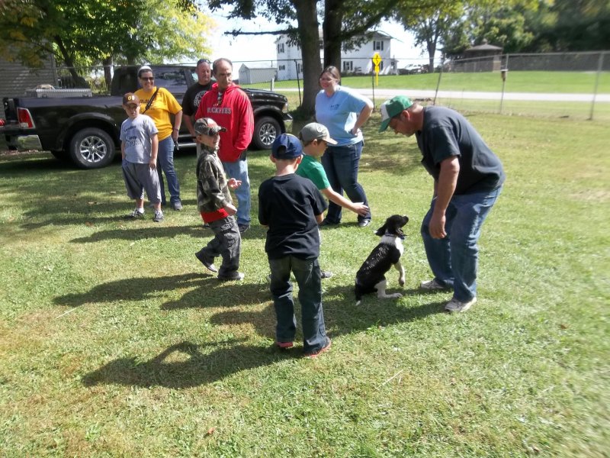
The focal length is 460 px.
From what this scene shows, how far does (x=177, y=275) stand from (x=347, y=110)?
9.01 ft

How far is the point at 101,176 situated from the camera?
29.5 feet

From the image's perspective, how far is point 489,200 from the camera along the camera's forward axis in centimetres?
357

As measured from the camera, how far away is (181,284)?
4.48 meters

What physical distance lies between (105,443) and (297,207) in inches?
67.9

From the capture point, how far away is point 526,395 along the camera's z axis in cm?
277

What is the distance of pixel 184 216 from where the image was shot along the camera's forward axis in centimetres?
659

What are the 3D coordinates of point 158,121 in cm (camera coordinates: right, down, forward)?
(-206, -151, 649)

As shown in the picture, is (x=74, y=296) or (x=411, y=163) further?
(x=411, y=163)

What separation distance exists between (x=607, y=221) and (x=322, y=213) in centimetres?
471

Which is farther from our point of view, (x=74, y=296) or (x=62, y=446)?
(x=74, y=296)

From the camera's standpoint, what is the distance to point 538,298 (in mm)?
3959

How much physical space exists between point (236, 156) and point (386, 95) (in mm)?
23000

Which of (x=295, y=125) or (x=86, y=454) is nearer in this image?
(x=86, y=454)

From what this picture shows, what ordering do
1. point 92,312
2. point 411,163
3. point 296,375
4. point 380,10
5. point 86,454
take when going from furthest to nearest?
point 380,10, point 411,163, point 92,312, point 296,375, point 86,454

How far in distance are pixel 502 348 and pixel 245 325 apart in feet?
6.36

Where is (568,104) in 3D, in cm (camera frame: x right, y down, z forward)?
(1035, -487, 1805)

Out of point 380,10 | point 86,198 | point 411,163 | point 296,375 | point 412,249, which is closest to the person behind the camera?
point 296,375

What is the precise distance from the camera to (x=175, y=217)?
21.5 feet

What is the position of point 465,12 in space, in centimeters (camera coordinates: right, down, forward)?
(589, -793, 1686)

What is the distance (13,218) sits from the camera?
6.55 meters

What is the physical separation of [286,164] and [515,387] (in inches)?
79.1

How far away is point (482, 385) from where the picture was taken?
9.46 feet
